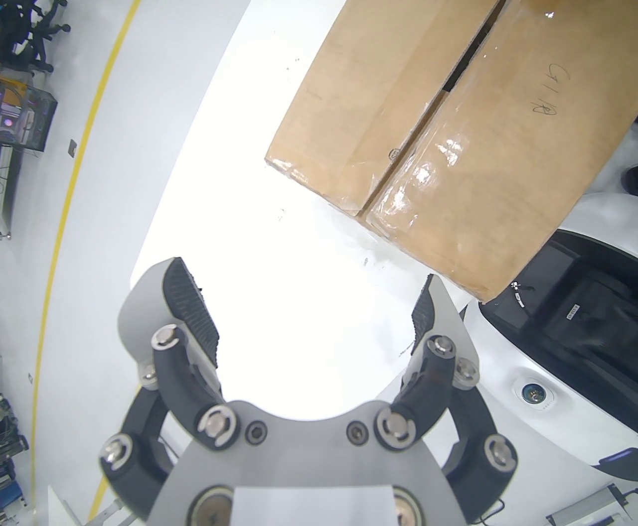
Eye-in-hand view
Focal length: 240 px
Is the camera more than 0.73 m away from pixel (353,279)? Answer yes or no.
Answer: no
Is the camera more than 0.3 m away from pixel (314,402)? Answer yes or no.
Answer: yes
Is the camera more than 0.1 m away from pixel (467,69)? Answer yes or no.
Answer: yes
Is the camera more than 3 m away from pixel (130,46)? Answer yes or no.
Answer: no
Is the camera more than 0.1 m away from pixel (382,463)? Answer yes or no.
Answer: no
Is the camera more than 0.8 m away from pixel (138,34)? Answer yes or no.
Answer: yes
